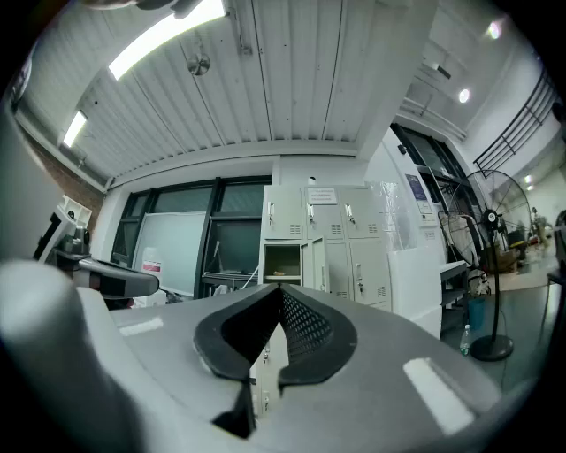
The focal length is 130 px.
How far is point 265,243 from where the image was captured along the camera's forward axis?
89.0cm

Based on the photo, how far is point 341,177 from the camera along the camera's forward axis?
1607 millimetres

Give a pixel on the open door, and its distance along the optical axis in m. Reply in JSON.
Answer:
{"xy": [317, 264], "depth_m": 0.680}

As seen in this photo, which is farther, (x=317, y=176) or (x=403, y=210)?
(x=317, y=176)

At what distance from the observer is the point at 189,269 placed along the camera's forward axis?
158.8cm

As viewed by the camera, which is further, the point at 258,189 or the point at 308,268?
the point at 258,189

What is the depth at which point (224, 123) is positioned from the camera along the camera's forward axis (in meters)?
1.45

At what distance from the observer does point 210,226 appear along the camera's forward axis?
67.36 inches

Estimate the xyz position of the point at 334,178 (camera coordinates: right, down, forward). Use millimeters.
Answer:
(662, -577, 1604)

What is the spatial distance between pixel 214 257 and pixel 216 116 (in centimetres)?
187.4

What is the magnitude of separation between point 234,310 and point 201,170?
2370 millimetres

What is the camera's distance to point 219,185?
6.546ft

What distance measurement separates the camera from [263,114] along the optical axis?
4.520 ft

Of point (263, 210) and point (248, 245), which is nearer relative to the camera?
point (263, 210)

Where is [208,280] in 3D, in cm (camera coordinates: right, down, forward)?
(-92.2, 71.1, 144.9)

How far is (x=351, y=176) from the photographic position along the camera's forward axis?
5.273ft

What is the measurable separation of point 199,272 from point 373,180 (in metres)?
2.58

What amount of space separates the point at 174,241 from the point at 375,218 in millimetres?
2559
